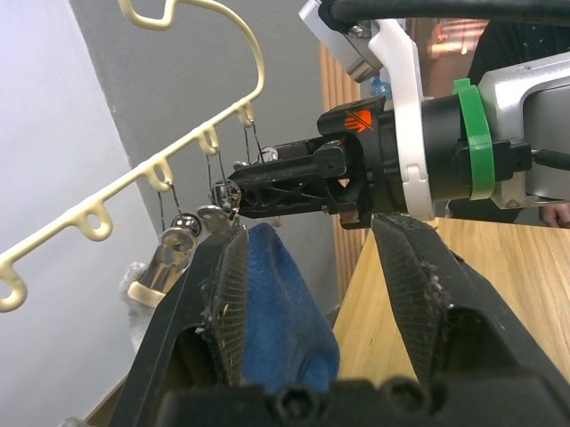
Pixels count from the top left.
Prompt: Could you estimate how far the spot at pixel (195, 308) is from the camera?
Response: 6.6 centimetres.

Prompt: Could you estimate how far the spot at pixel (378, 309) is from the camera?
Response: 41.1 centimetres.

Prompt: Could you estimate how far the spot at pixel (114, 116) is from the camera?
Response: 86.4 centimetres.

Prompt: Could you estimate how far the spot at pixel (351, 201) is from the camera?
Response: 15.6 centimetres.

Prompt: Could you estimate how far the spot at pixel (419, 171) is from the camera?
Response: 14.4 centimetres.

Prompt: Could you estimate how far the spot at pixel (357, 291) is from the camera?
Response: 43.9 centimetres.

